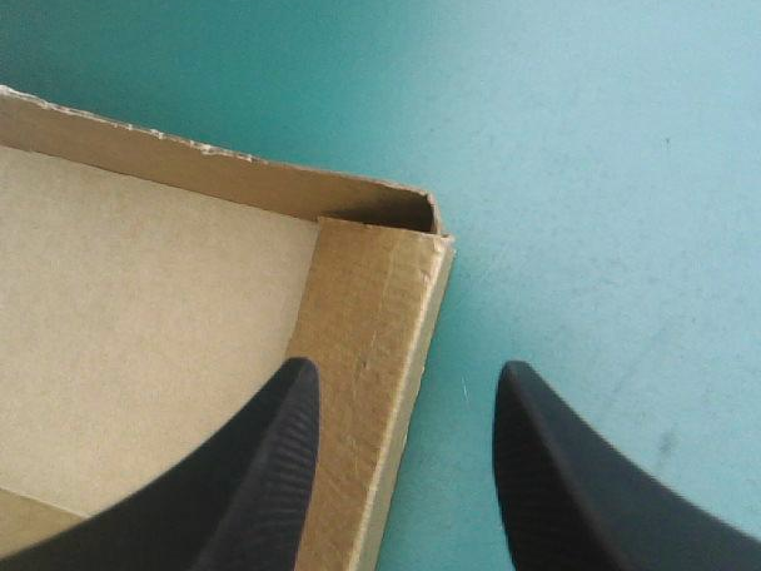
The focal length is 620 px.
Operator: How far do the fingertips need to slide left or right to match up with the box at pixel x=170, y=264?
Robot: left 120 millimetres
Operator: What's the forward offset of the box from the fingertips along the tool axis?
Robot: 194 millimetres
